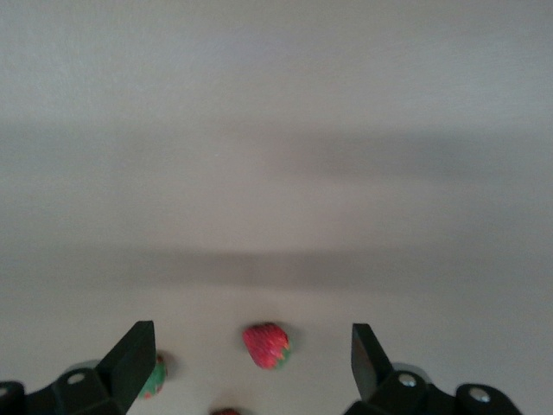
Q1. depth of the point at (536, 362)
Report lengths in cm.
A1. 28.3

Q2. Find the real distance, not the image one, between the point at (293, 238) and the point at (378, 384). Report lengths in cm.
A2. 13.9

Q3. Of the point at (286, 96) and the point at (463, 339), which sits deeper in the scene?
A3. point at (463, 339)

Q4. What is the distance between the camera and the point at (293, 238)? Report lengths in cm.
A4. 24.4

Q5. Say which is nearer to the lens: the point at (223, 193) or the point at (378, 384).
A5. point at (378, 384)

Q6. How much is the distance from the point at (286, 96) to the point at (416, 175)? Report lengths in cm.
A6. 10.5

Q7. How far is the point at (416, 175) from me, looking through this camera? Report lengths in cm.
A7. 23.2

